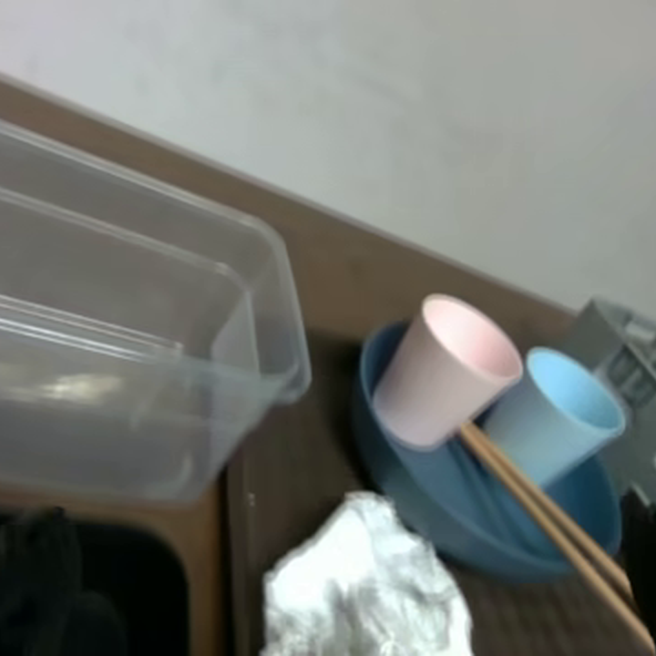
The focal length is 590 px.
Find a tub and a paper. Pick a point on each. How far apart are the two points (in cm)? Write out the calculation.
Tub: at (17, 328), depth ≈ 19.2 cm
Paper: at (363, 584), depth ≈ 27.6 cm
Difference across the image ≈ 16.6 cm
Depth difference = 27.6 - 19.2 = 8.4 cm
Total distance = √(difference across the image² + depth difference²) = √(16.6² + 8.4²) = 18.6 cm
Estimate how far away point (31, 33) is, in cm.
48.6
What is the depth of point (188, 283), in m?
0.34
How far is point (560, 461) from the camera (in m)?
0.39
